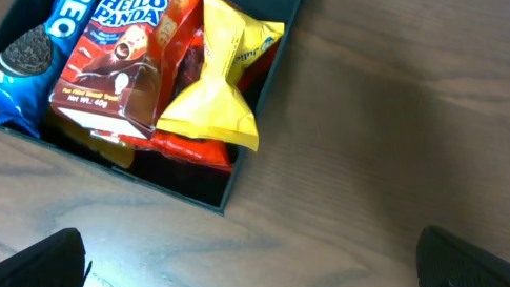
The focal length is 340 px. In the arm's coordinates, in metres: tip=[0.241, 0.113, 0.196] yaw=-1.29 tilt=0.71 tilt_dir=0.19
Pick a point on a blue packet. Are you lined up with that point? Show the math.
Blue packet: pixel (3, 98)
Where the gripper would land if it went straight down: (227, 234)
Gap right in the picture ≈ -0.145 m
Gap up in the picture ≈ 0.082 m
Picture right, in the arm's axes = (cos(yaw), sin(yaw)) = (cos(-1.29), sin(-1.29)) = (0.277, -0.961)
Picture up, in the arm's axes = (-sin(yaw), cos(yaw)) = (0.961, 0.277)
Move = gap right · picture right + gap up · picture up = -0.145 · (0.277, -0.961) + 0.082 · (0.961, 0.277) = (0.039, 0.162) m
Target = tip + move = (0.241, 0.113) + (0.039, 0.162) = (0.280, 0.275) m
Distance to move = √(0.039² + 0.162²) = 0.167 m
Lined up (within 0.02 m)? 0.167 ≥ 0.02, so no
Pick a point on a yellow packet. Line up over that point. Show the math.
Yellow packet: pixel (209, 114)
Where the gripper would land if it went straight down: (227, 234)
Gap right in the picture ≈ -0.014 m
Gap up in the picture ≈ 0.073 m
Picture right, in the arm's axes = (cos(yaw), sin(yaw)) = (cos(-1.29), sin(-1.29)) = (0.277, -0.961)
Picture up, in the arm's axes = (-sin(yaw), cos(yaw)) = (0.961, 0.277)
Move = gap right · picture right + gap up · picture up = -0.014 · (0.277, -0.961) + 0.073 · (0.961, 0.277) = (0.066, 0.034) m
Target = tip + move = (0.241, 0.113) + (0.066, 0.034) = (0.307, 0.147) m
Distance to move = √(0.066² + 0.034²) = 0.074 m
Lined up to begin with (within 0.02 m)? 0.074 ≥ 0.02, so no
